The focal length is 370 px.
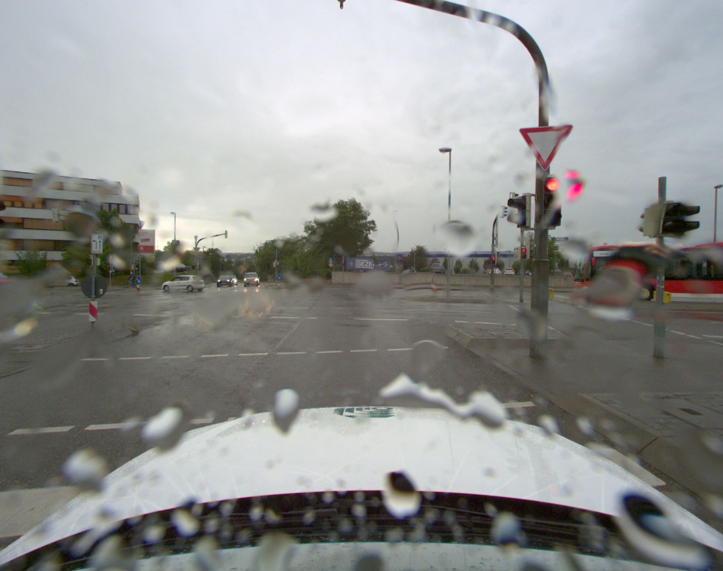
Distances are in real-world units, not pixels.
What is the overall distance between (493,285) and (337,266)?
23.0m

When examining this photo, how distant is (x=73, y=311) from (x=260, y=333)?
4.35 m

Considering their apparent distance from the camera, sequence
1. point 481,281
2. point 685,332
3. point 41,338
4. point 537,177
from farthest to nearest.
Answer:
point 481,281 → point 41,338 → point 537,177 → point 685,332

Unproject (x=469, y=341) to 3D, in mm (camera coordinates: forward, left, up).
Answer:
(7447, -2162, -1105)

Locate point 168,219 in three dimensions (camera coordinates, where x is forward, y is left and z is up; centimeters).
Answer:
(3799, 2033, 686)

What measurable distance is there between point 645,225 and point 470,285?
2785cm

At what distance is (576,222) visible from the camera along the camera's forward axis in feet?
20.2

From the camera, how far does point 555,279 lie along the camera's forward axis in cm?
3234

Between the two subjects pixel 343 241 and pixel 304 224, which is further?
pixel 304 224

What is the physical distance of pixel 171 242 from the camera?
123 ft

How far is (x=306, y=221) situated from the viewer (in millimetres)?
58077

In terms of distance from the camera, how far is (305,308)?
1536 cm

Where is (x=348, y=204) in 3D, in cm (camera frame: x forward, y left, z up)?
(5012, 192, 1102)

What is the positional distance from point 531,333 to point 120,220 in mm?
70103

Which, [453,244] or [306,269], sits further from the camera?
[306,269]

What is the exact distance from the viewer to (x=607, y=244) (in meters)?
19.7

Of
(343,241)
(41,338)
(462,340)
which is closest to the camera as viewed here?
(462,340)

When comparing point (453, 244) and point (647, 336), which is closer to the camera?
point (647, 336)

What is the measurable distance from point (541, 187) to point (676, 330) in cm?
375

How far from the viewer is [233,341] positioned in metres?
8.25

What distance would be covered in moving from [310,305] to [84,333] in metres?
8.96

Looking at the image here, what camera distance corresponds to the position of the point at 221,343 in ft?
26.3

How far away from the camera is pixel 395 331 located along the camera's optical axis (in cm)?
920
